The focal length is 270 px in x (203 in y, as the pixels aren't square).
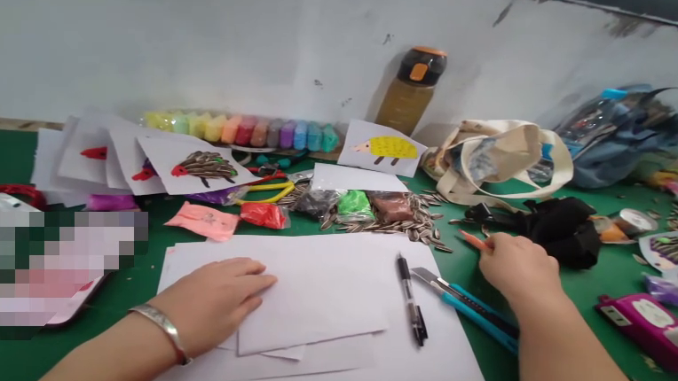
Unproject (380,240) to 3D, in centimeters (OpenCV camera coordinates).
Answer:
(5.8, 9.3, 37.5)

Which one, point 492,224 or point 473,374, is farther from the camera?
point 492,224

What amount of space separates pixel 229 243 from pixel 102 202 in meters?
0.169

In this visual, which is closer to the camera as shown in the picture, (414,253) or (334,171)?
(414,253)

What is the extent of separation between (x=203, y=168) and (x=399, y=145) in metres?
0.328

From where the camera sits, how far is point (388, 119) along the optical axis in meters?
0.499

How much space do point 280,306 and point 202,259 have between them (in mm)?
119

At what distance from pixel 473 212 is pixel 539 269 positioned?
0.153 meters

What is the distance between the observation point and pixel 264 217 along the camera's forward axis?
356 mm

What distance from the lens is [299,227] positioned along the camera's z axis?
1.195 ft

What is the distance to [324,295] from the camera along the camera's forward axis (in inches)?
11.28

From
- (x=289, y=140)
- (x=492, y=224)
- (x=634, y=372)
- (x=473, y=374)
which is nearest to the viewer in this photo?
(x=473, y=374)

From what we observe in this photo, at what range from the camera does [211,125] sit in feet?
1.531

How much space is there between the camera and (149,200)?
368 millimetres

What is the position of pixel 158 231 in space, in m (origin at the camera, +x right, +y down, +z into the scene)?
(-0.219, 0.067, 0.321)

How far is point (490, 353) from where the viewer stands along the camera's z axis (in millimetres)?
266

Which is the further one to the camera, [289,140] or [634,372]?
[289,140]

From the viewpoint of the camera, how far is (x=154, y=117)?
0.440 m

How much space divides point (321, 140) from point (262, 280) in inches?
13.74

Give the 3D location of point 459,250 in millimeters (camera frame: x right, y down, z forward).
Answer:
(172, 115, 388)

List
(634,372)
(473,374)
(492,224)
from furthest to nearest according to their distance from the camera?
1. (492,224)
2. (634,372)
3. (473,374)

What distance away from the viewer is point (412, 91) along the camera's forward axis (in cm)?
45.8

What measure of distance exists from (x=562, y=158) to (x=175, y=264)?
0.617 metres
